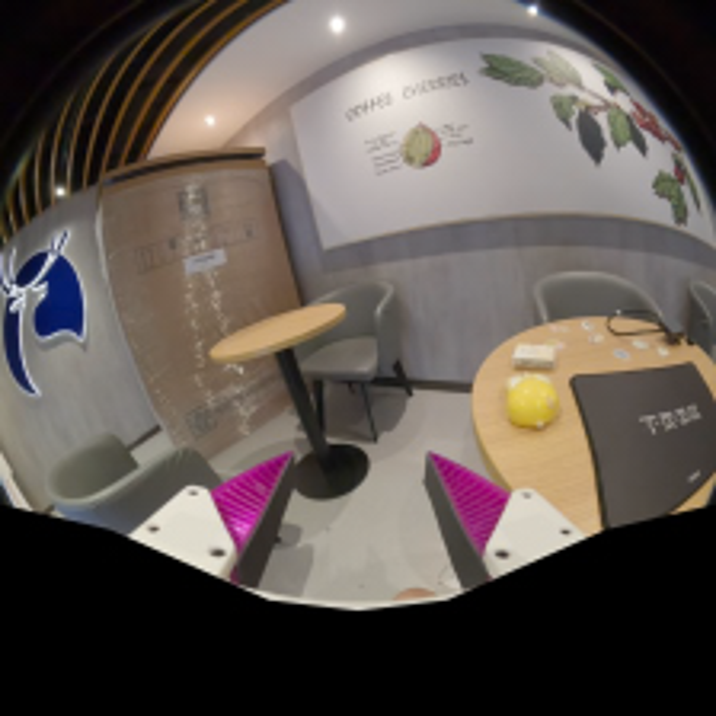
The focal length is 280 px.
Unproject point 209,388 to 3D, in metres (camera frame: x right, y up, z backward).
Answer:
(-0.943, -0.198, -1.587)

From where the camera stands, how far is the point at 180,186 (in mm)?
1179

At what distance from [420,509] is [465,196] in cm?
145.4

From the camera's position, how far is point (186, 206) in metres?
1.248

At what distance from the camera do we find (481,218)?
1.164 m

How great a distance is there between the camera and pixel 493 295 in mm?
1338

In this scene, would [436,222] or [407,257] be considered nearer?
[436,222]

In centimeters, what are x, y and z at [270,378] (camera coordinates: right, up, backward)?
(-63.7, -15.6, -194.7)

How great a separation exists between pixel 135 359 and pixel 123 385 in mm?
1554

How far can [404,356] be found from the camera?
1.834 meters

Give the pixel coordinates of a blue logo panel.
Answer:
(39, 295)

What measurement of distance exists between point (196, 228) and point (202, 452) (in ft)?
4.694

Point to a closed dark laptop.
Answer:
(640, 436)

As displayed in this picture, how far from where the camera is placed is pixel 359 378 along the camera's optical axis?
136.7cm

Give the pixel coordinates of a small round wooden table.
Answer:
[279, 334]

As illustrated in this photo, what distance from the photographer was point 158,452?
6.731 ft

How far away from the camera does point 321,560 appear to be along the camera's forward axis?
872 mm

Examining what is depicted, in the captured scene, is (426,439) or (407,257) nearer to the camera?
(426,439)

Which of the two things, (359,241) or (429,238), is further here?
(359,241)

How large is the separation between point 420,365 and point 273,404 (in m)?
1.092
